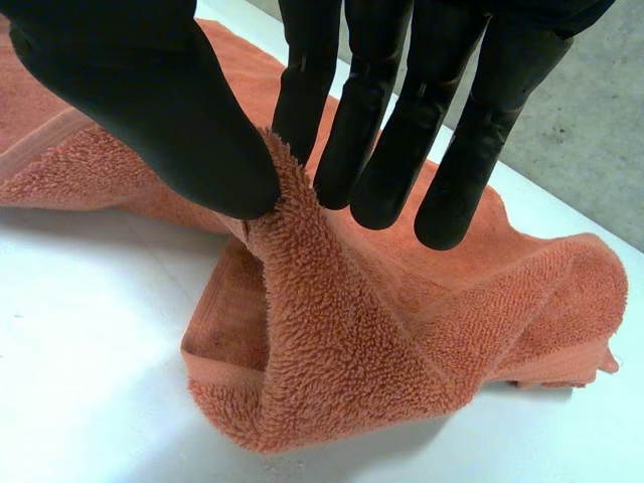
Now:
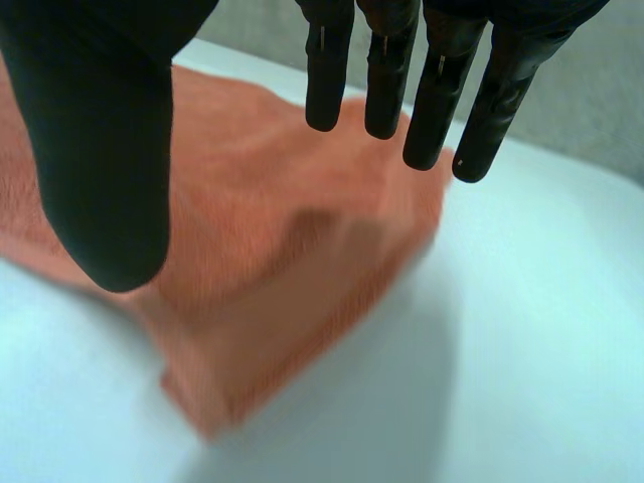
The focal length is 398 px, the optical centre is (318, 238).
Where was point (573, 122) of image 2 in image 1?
out of view
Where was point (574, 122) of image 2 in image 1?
out of view
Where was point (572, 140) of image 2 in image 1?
out of view
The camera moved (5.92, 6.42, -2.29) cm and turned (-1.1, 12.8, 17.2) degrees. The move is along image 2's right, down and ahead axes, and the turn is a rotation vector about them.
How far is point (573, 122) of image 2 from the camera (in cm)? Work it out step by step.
Match in image 1: out of view, so can't triangulate
Depth by eye ≈ 56.8 cm
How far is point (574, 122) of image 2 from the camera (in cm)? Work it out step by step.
Match in image 1: out of view, so can't triangulate
Depth by eye ≈ 56.8 cm
